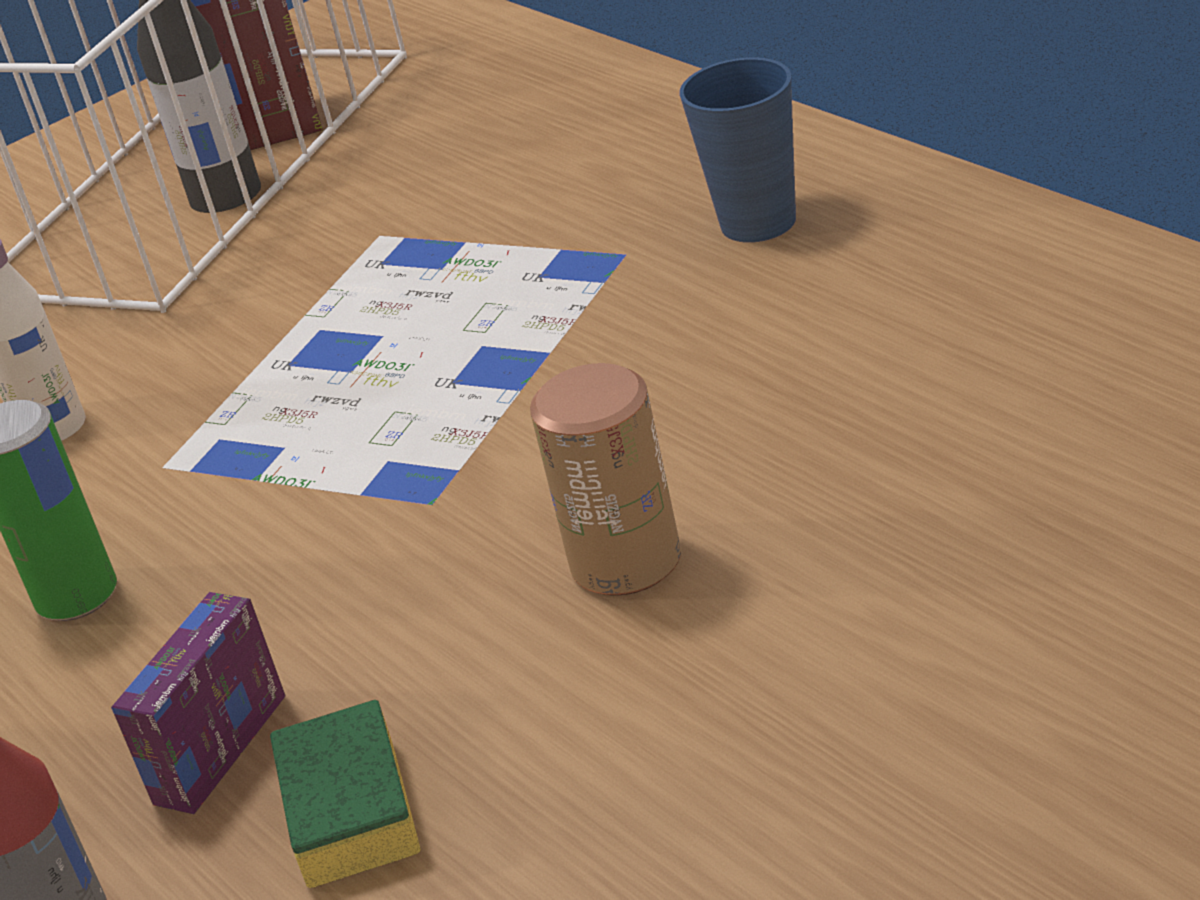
the sponge at (343,794) depth from viewpoint: 1.11m.
foreground pick, the spot at (298,349) vs the box at (199,702): The box at (199,702).
more remote of the can at (606,478) and the cup at (745,144): The cup.
the spot at (590,231) camera depth: 1.60m.
distance to the spot at (644,322) minus distance to the spot at (172,653): 0.32m.
